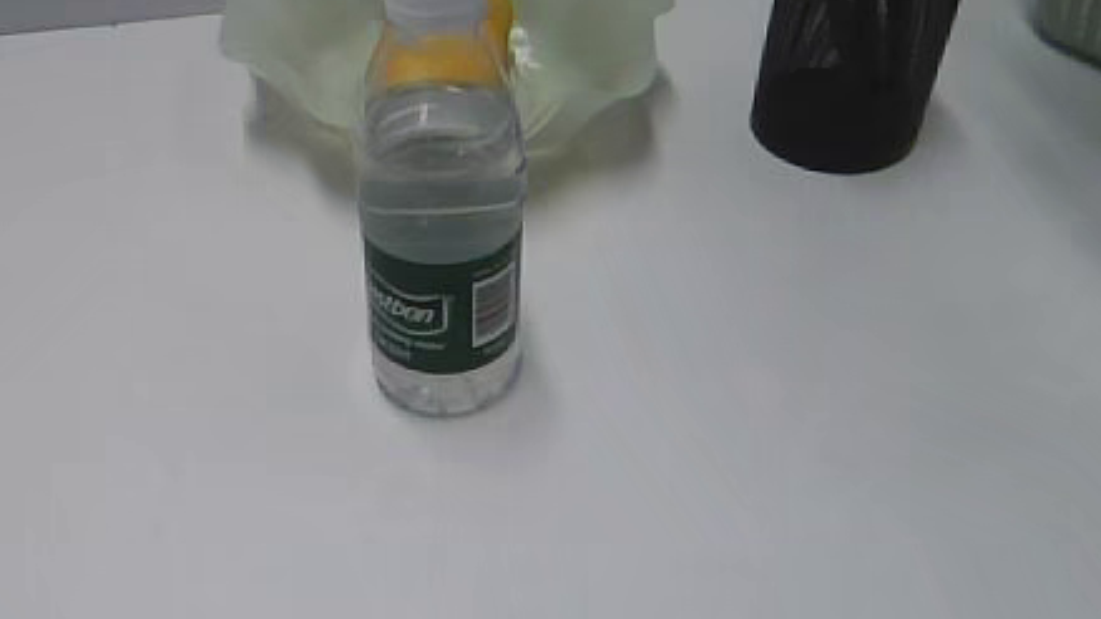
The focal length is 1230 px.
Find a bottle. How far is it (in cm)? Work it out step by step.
Location: (441, 132)
Opposite edges: (360, 173), (524, 173)
Size in pixels = 524 − 360 = 164 px
Real size ≈ 5.4 cm
Distance = focal length × real size / size in pixels = 1230 × 5.4 / 164 = 40.5 cm
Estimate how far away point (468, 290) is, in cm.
42.9
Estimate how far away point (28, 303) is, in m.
0.526
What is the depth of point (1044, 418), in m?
0.473
